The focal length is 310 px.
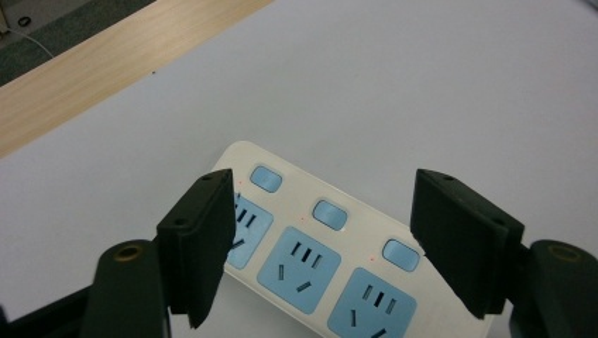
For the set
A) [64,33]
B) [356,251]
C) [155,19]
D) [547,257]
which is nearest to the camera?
[547,257]

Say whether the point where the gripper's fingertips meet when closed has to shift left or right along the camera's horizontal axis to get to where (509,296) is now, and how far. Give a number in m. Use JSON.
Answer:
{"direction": "right", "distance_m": 0.039}

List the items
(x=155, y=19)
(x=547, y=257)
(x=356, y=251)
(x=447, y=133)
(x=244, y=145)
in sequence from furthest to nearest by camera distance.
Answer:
(x=155, y=19) → (x=447, y=133) → (x=244, y=145) → (x=356, y=251) → (x=547, y=257)

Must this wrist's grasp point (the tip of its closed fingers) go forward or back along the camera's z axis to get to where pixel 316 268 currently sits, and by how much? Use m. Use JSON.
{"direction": "forward", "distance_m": 0.046}

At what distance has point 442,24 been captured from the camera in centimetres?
23.9

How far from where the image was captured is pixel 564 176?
0.20 m

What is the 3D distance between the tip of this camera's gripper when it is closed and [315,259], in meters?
0.06

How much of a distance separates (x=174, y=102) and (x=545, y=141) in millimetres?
268

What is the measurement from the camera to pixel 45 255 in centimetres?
20.6

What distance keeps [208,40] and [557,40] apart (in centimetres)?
27.4

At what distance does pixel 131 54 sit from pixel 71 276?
20.0 centimetres

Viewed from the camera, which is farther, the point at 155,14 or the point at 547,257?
the point at 155,14

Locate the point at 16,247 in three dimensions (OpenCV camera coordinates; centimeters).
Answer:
(-19.6, 5.4, 21.0)

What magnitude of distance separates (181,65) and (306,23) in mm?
108

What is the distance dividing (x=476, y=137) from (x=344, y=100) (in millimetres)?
94

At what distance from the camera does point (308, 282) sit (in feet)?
0.52

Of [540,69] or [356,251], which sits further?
[540,69]

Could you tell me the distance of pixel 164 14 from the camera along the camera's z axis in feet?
0.98

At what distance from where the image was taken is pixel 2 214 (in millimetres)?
220

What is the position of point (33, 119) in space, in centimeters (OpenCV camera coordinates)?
(-23.9, -4.5, 27.2)

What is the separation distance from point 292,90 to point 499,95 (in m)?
0.15

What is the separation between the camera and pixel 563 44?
0.752ft

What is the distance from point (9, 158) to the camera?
0.23 metres

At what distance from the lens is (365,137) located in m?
0.21

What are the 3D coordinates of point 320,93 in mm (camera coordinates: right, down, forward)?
(16, -56, 228)

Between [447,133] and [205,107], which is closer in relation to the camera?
[447,133]

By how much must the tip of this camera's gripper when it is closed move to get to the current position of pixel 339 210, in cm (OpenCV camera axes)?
(1.2, 1.5, 5.5)
